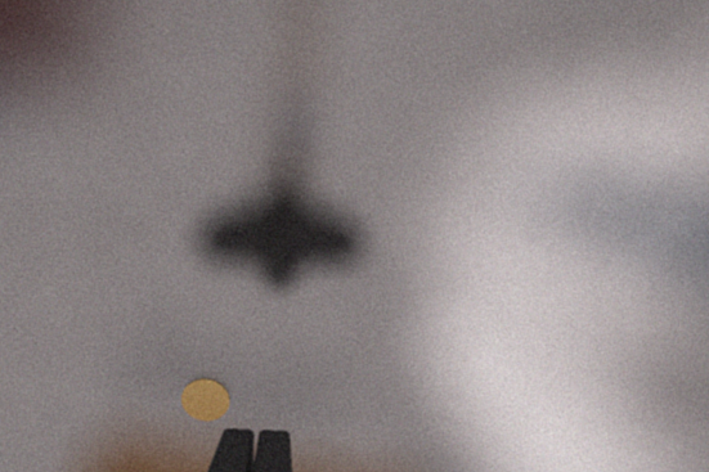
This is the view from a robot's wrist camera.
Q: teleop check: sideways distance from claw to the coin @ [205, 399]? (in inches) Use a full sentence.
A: Seen from the wrist camera, the coin @ [205, 399] is offset from the fingertips by 1.4 inches left.
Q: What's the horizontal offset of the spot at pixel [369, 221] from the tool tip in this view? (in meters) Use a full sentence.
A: Taken left-right from the claw, the spot at pixel [369, 221] is located 0.041 meters right.
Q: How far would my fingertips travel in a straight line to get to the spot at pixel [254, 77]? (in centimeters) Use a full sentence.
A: Measured from the fingertips, the spot at pixel [254, 77] is 13.6 centimeters away.
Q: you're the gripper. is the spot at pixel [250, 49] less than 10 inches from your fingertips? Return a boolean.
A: true
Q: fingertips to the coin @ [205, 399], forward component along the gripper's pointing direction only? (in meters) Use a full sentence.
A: Along where the gripper points, the separation between its tips and the coin @ [205, 399] is 0.082 meters.
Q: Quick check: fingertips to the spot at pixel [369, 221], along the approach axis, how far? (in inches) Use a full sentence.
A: Only counting the approach direction, the spot at pixel [369, 221] is forward of the fingertip plane by 3.3 inches.
